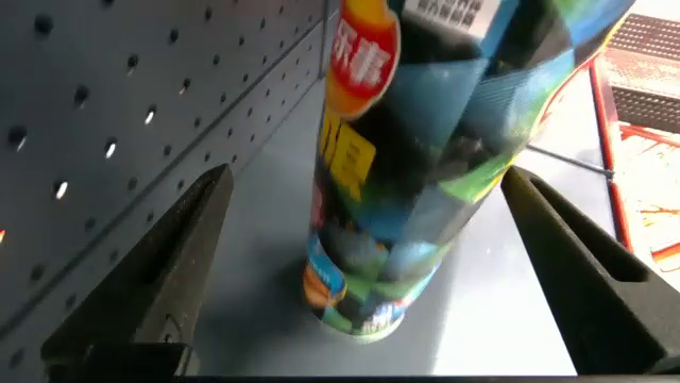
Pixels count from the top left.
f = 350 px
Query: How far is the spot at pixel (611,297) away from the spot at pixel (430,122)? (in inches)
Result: 2.2
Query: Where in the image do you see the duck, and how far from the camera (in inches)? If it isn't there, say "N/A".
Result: N/A
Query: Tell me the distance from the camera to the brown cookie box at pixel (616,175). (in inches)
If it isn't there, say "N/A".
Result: N/A
